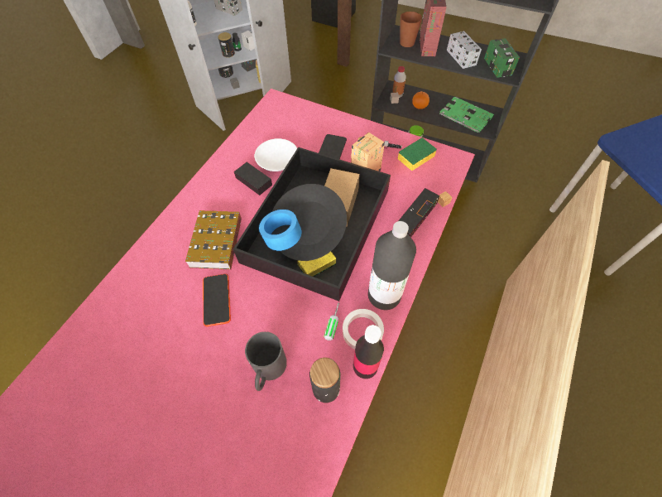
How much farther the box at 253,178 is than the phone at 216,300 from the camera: 0.2 meters.
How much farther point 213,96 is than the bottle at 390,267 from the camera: 1.3 meters.
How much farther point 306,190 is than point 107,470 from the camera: 0.3 meters.
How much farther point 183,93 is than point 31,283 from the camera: 0.7 meters.
